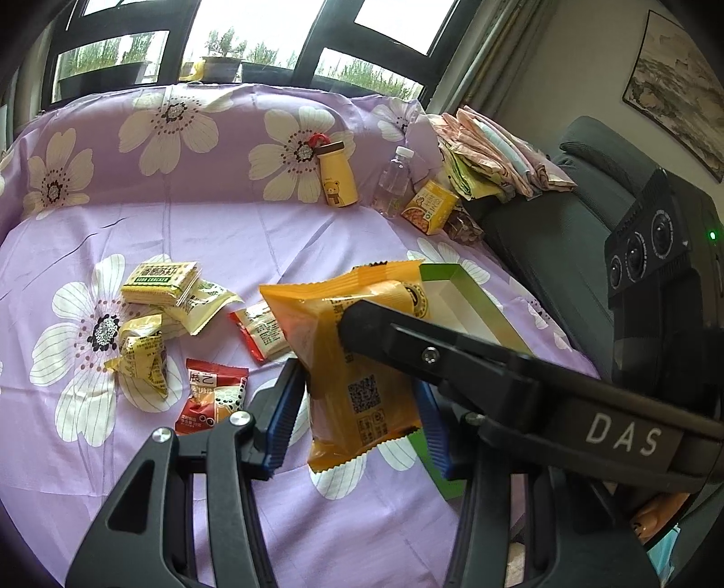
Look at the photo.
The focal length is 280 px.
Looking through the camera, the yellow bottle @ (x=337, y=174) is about 53.5 cm away.
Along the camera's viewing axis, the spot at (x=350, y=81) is 103.4 cm out.
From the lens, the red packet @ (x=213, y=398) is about 20.9 cm away.
